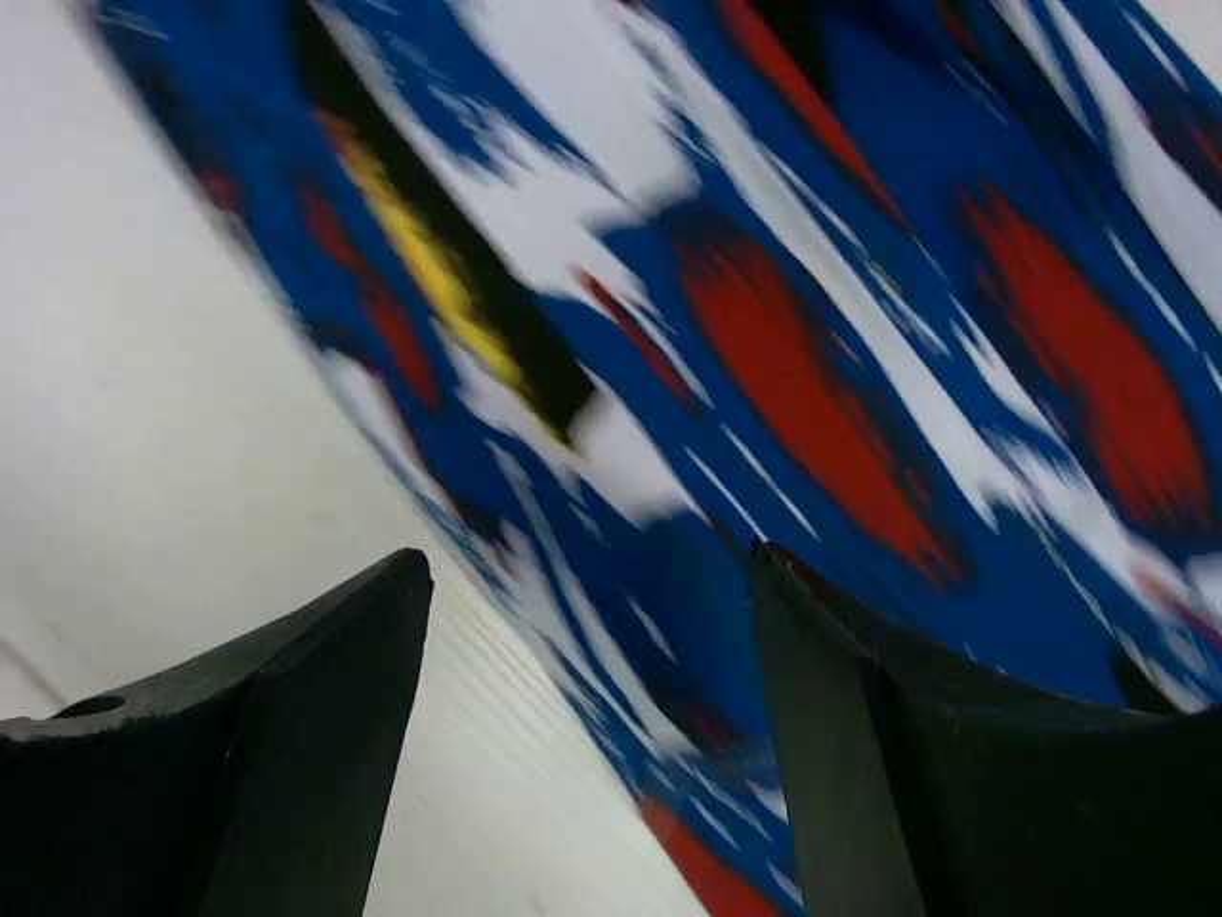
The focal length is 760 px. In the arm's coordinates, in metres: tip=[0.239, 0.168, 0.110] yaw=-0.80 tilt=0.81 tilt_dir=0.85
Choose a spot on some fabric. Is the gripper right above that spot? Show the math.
Fabric: pixel (802, 287)
Where the gripper would land: (620, 510)
Offset right in the picture ≈ 0.053 m
Offset up in the picture ≈ 0.064 m
Picture right, in the arm's axes = (cos(yaw), sin(yaw)) = (cos(-0.80), sin(-0.80)) = (0.697, -0.717)
Picture up, in the arm's axes = (-sin(yaw), cos(yaw)) = (0.717, 0.697)
Move = offset right × picture right + offset up × picture up = 0.053 × (0.697, -0.717) + 0.064 × (0.717, 0.697) = (0.083, 0.007) m
Goal = tip + move = (0.239, 0.168) + (0.083, 0.007) = (0.322, 0.175) m
Distance to move = √(0.083² + 0.007²) = 0.083 m
Lined up (within 0.02 m)? 0.083 ≥ 0.02, so no
